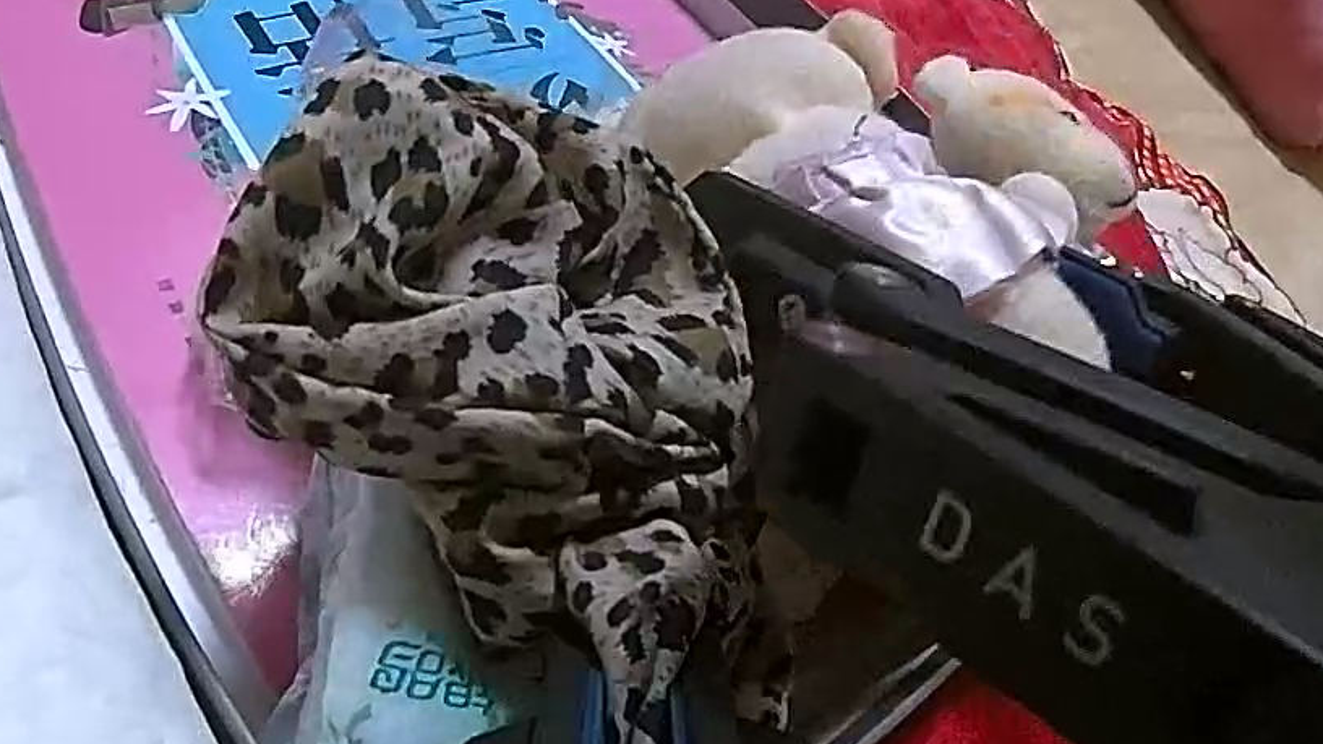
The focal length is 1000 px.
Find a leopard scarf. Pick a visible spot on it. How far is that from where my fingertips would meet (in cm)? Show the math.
Where the fingertips would meet: pixel (639, 649), depth ≈ 13.1 cm
Leopard scarf: pixel (492, 297), depth ≈ 10.2 cm
Ahead = object depth - fingertip depth = 10.2 - 13.1 = -2.9 cm
Right of the fingertips ≈ -1.5 cm
Down from the fingertips ≈ -4.4 cm
Distance = √(ahead² + right² + down²) = √((-2.9)² + (-1.5)² + (-4.4)²) = 5.5 cm
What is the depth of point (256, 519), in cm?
16.0
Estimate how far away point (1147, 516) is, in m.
0.081
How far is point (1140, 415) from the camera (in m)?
0.094
